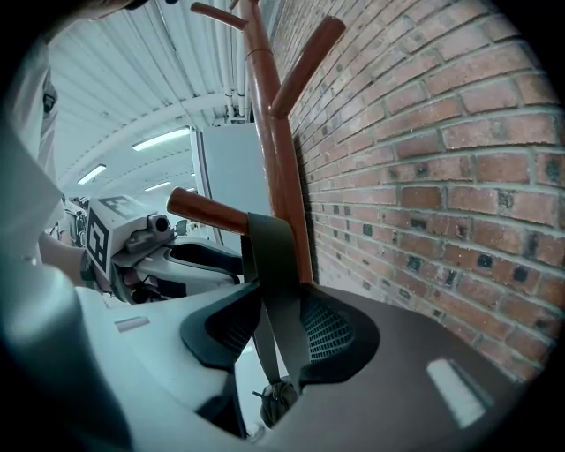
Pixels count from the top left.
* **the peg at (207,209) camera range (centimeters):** 8
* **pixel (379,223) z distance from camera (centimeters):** 36
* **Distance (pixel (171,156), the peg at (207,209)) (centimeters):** 506
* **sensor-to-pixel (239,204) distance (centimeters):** 67
